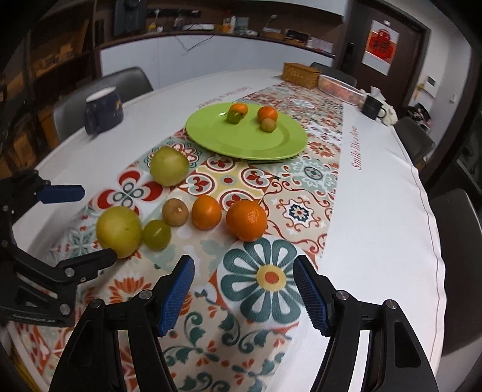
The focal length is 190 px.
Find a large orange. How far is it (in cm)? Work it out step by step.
Location: (247, 220)
Edge pixels: (232, 205), (262, 235)
Span in the image = √((262 - 232)² + (235 - 205)²) = 42 px
Physical span ≈ 3.9 cm
Distance = focal length · physical span / span in the image = 190 · 3.9 / 42 = 17.6 cm
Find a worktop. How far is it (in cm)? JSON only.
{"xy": [377, 217], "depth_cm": 23.5}
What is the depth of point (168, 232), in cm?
16.4
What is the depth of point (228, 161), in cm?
26.4
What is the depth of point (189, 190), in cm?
22.1
